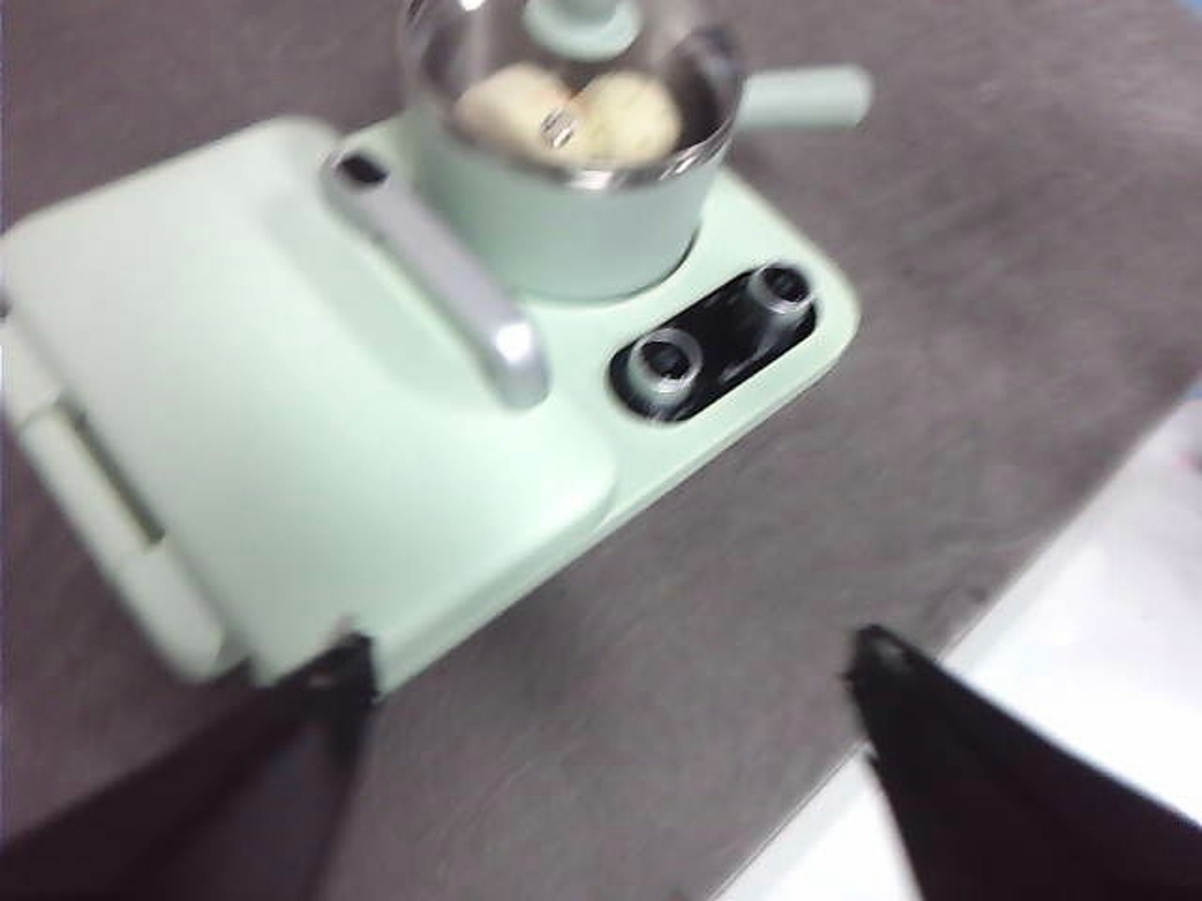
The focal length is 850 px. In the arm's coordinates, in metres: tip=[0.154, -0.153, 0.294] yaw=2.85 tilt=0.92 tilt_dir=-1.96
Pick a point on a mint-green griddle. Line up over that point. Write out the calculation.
Mint-green griddle: pixel (286, 458)
Going straight down, the gripper lands at: (536, 870)
Offset right in the picture ≈ -0.108 m
Offset up in the picture ≈ 0.135 m
Picture right, in the arm's axes = (cos(yaw), sin(yaw)) = (cos(2.85), sin(2.85)) = (-0.958, 0.287)
Picture up, in the arm's axes = (-sin(yaw), cos(yaw)) = (-0.287, -0.958)
Move = offset right × picture right + offset up × picture up = -0.108 × (-0.958, 0.287) + 0.135 × (-0.287, -0.958) = (0.065, -0.160) m
Target = tip + move = (0.154, -0.153) + (0.065, -0.160) = (0.219, -0.313) m
Length of the move = √(0.065² + (-0.160)²) = 0.173 m
Lined up before the move (within 0.02 m)? 0.173 ≥ 0.02, so no
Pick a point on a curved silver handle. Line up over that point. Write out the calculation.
Curved silver handle: pixel (372, 198)
Going straight down, the gripper lands at: (536, 870)
Offset right in the picture ≈ -0.085 m
Offset up in the picture ≈ 0.239 m
Picture right, in the arm's axes = (cos(yaw), sin(yaw)) = (cos(2.85), sin(2.85)) = (-0.958, 0.287)
Picture up, in the arm's axes = (-sin(yaw), cos(yaw)) = (-0.287, -0.958)
Move = offset right × picture right + offset up × picture up = -0.085 × (-0.958, 0.287) + 0.239 × (-0.287, -0.958) = (0.013, -0.253) m
Target = tip + move = (0.154, -0.153) + (0.013, -0.253) = (0.167, -0.406) m
Length of the move = √(0.013² + (-0.253)²) = 0.253 m
Lined up before the move (within 0.02 m)? 0.253 ≥ 0.02, so no
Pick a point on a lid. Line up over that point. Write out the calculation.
Lid: pixel (594, 94)
Going straight down, the gripper lands at: (536, 870)
Offset right in the picture ≈ 0.005 m
Offset up in the picture ≈ 0.299 m
Picture right, in the arm's axes = (cos(yaw), sin(yaw)) = (cos(2.85), sin(2.85)) = (-0.958, 0.287)
Picture up, in the arm's axes = (-sin(yaw), cos(yaw)) = (-0.287, -0.958)
Move = offset right × picture right + offset up × picture up = 0.005 × (-0.958, 0.287) + 0.299 × (-0.287, -0.958) = (-0.091, -0.285) m
Target = tip + move = (0.154, -0.153) + (-0.091, -0.285) = (0.063, -0.438) m
Length of the move = √((-0.091)² + (-0.285)²) = 0.299 m
Lined up before the move (within 0.02 m)? 0.299 ≥ 0.02, so no
